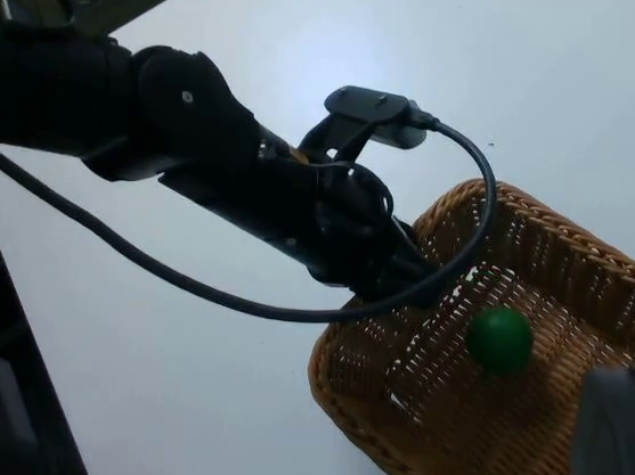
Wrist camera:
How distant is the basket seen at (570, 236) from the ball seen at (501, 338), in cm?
about 8.5 cm

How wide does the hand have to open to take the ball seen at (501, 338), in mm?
about 46 mm

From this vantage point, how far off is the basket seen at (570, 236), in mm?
about 473 mm

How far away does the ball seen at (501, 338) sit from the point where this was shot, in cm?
about 48.3 cm

